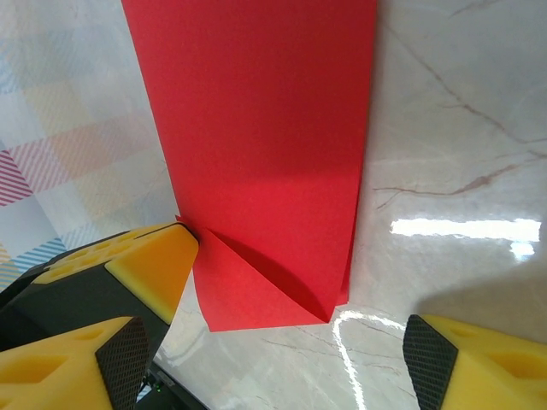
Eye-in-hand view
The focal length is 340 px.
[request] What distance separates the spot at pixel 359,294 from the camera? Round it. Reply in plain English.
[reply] The distance between the lens and the spot at pixel 359,294 is 11 cm.
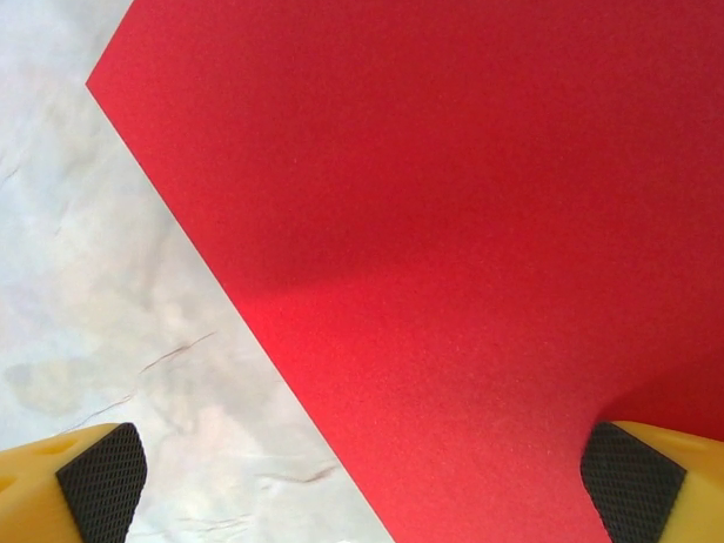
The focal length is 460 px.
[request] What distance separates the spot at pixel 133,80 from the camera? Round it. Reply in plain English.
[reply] The distance between the lens and the spot at pixel 133,80 is 11 cm.
